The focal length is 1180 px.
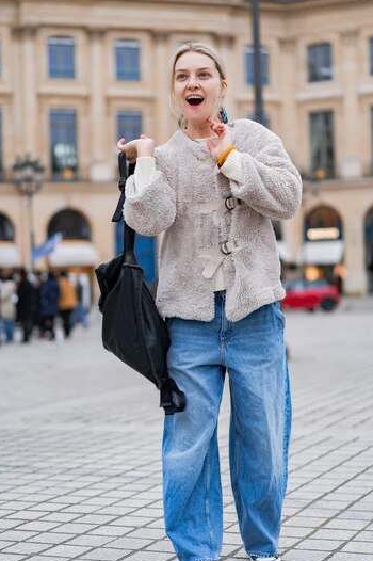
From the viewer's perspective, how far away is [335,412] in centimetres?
1028

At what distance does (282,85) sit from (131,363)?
53472 millimetres

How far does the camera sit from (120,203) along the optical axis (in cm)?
479

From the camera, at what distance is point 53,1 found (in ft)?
173

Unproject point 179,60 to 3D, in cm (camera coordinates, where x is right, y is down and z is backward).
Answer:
(-3, -89, -475)

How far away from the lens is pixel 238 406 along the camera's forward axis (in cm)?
469

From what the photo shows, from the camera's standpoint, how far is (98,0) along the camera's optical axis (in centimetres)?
5339

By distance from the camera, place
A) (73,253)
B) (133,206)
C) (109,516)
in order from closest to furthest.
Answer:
1. (133,206)
2. (109,516)
3. (73,253)

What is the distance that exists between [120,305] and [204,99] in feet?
2.96

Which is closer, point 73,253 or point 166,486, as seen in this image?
point 166,486

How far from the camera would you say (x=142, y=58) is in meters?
54.4

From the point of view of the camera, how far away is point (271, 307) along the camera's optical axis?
4.71 m

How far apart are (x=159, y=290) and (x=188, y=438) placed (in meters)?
0.60

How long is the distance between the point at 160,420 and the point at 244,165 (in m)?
5.84

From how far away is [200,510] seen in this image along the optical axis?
4.61m

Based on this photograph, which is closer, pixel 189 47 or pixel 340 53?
pixel 189 47

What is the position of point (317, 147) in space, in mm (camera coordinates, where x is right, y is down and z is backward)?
(6282, -6385, -56626)

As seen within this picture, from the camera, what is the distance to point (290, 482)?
22.6ft

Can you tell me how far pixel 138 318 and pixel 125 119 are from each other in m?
50.5

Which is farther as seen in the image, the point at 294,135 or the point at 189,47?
the point at 294,135

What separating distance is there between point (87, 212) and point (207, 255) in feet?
160

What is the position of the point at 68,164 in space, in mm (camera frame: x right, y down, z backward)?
(-5313, -5217, -53005)

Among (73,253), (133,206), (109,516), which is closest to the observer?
(133,206)
